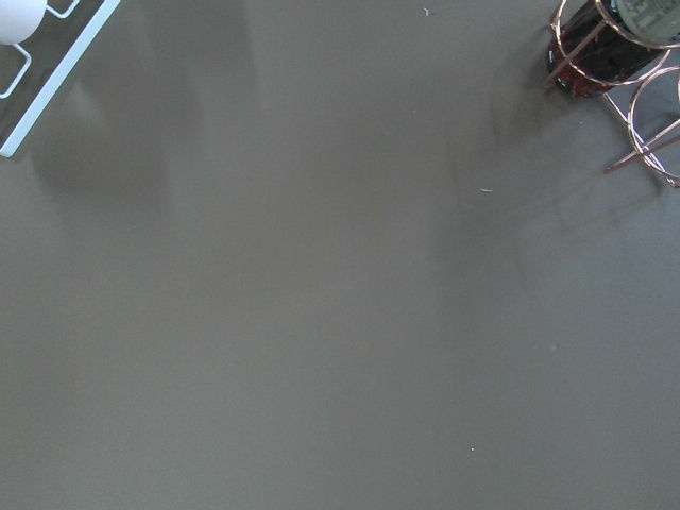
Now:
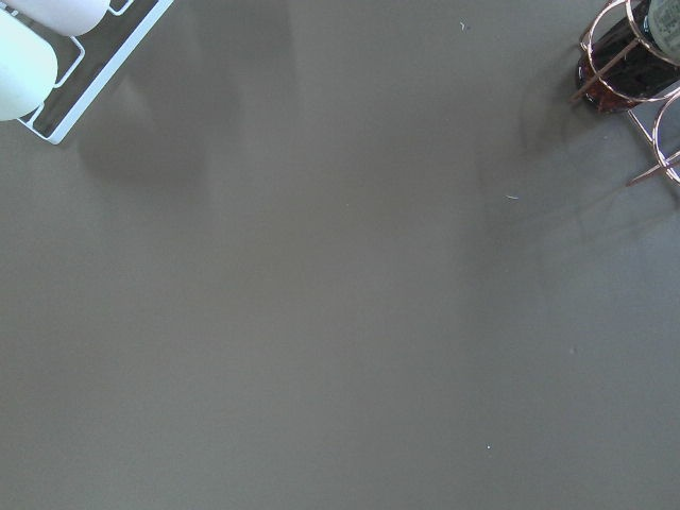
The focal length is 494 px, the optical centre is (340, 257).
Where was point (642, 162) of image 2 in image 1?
[620, 146]
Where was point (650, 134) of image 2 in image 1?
[626, 118]
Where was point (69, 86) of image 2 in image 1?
[18, 96]
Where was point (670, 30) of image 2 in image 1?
[639, 9]
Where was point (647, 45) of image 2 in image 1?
[615, 26]
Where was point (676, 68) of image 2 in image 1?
[648, 50]
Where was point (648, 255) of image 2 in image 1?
[629, 244]
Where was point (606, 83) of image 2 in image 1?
[576, 67]
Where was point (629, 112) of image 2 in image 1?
[605, 95]
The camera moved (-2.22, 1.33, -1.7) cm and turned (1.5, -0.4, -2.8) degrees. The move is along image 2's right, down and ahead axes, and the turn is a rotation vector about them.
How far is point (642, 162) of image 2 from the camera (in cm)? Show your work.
In image 1: (620, 146)
Lens distortion: small
Corrected for the turn = (620, 146) rotated by (-1.5, 0.4, 2.8) degrees = (628, 173)
Parallax in x = 628 - 642 = -14 px
Pixels from centre = 628 - 340 = 288 px
Depth = (focal length * move right - pixels from centre * move ahead) / parallax = (494 * (-2.22) - 288 * (-1.7)) / (-14) = (-1096.68 - (-489.6)) / (-14) = -607.08 / (-14) = 43.4 cm
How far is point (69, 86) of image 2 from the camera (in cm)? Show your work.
In image 1: (18, 96)
Lens distortion: small
Corrected for the turn = (18, 96) rotated by (-1.5, 0.4, 2.8) degrees = (33, 96)
Parallax in x = 33 - 69 = -36 px
Pixels from centre = 33 - 340 = -307 px
Depth = (focal length * move right - pixels from centre * move ahead) / parallax = (494 * (-2.22) - (-307) * (-1.7)) / (-36) = (-1096.68 - 521.9) / (-36) = -1618.58 / (-36) = 45.0 cm
